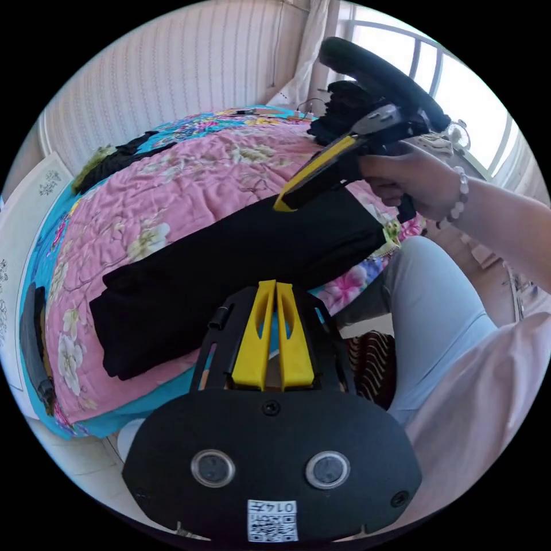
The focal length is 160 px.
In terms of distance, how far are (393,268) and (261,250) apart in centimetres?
39.0

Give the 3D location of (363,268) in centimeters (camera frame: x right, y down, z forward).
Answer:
(19.4, -2.9, 34.0)

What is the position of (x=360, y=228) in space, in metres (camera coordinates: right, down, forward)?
(0.183, -0.117, 0.323)

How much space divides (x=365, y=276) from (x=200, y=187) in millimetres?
479

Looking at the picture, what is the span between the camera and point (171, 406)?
41mm

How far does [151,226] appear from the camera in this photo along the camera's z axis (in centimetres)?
27.8

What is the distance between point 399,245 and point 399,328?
9.78 inches

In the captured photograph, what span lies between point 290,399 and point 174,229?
0.35 meters

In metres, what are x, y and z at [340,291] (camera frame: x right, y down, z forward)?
(0.127, 0.022, 0.314)

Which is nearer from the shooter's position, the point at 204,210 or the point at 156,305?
the point at 156,305

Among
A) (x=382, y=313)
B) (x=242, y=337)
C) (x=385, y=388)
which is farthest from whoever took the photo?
(x=382, y=313)

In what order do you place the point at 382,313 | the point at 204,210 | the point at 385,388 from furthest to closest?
the point at 382,313
the point at 204,210
the point at 385,388

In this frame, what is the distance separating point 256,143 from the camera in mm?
537

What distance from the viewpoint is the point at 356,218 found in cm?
33.4

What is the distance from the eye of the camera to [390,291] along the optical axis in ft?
1.36

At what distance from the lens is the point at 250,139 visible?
0.55 metres

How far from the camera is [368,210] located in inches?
14.65

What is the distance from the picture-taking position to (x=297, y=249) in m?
0.28

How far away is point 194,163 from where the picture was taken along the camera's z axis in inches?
17.42

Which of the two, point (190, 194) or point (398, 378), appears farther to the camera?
point (190, 194)

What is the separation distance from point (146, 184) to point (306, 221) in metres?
0.54

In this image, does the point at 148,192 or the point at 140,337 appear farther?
the point at 148,192

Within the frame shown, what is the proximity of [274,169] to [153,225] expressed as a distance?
0.37 meters
